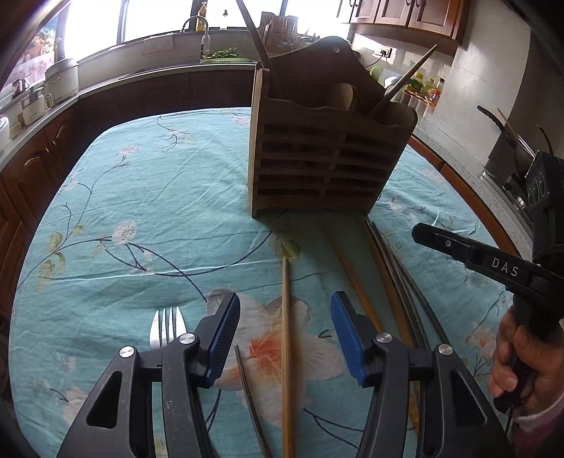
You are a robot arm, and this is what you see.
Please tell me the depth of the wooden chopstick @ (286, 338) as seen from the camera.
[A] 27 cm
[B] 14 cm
B

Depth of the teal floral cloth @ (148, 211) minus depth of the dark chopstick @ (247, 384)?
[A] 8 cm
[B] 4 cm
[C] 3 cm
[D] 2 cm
A

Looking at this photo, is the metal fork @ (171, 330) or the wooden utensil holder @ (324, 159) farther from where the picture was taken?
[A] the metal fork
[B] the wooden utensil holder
B

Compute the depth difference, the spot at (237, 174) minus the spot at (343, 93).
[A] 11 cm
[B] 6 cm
A

